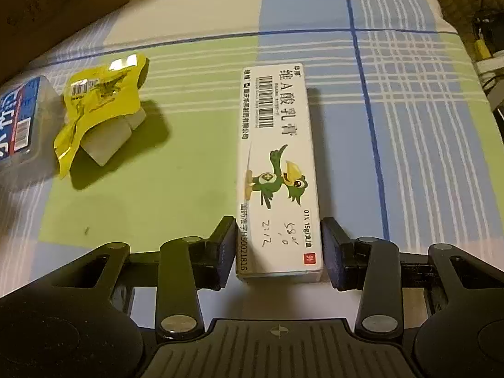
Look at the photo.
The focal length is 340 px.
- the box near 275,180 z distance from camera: 15 cm
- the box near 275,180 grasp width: 3 cm
